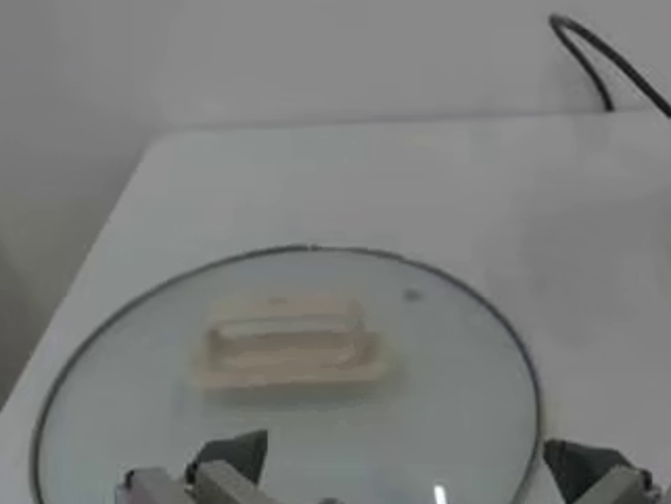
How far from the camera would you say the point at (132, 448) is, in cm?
37.1 cm
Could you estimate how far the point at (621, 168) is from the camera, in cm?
58.9 cm
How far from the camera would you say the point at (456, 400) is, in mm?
382 mm
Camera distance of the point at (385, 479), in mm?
346 mm
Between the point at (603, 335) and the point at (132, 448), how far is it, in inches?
11.3 in
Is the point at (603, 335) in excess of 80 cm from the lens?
Nope
